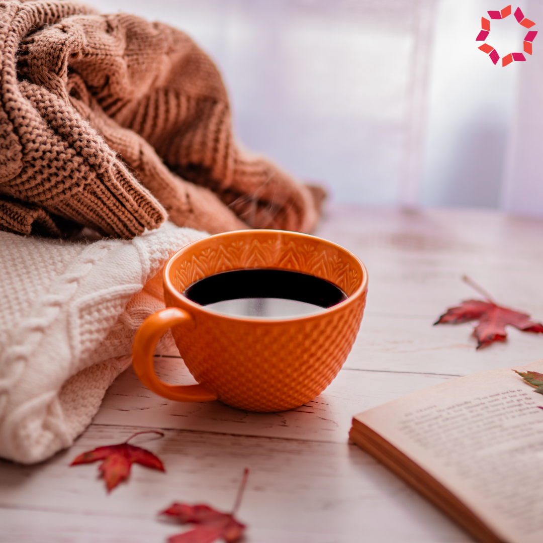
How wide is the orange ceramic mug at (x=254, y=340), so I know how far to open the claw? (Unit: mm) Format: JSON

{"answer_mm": 99}

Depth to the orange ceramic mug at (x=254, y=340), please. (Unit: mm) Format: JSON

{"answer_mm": 388}

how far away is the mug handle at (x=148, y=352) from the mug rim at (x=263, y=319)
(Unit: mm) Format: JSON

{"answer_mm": 63}

